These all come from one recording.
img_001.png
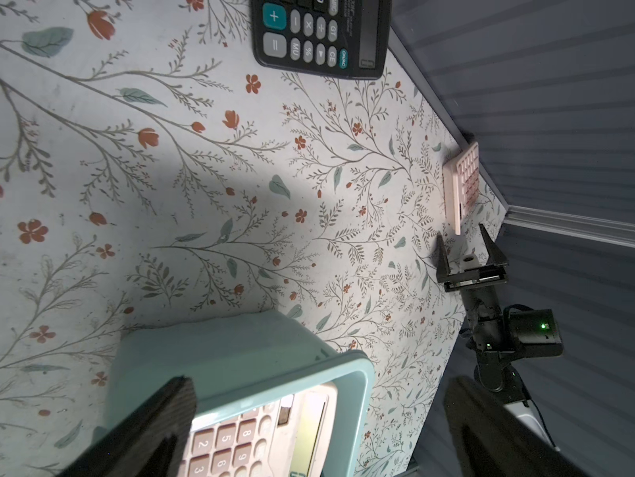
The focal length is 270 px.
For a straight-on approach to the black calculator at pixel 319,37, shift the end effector 0.2 inches right and 5.3 inches up.
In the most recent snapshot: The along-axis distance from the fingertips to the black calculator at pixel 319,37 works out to 10.4 inches.
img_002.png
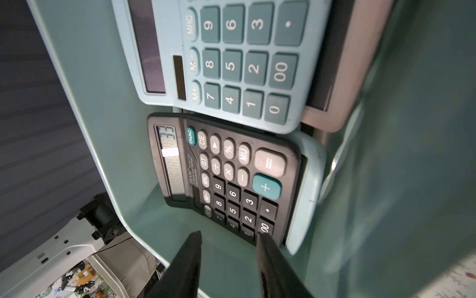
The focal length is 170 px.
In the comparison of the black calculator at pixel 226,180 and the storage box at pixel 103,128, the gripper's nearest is the black calculator.
